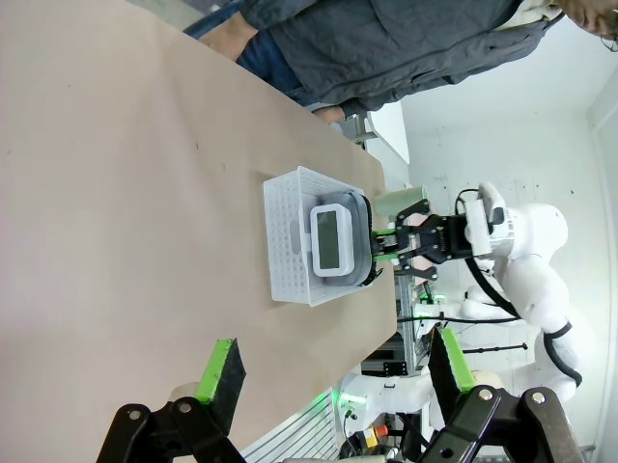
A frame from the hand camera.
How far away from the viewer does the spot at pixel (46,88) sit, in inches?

9.8 in or so.

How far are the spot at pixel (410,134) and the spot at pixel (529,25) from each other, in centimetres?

311.3 cm

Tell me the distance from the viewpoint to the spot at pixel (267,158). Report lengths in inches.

23.0 in or so.

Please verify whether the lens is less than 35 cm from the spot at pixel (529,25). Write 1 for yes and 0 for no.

0

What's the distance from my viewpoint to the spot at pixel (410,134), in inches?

About 136.2 in.

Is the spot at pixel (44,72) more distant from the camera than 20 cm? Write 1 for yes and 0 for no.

1

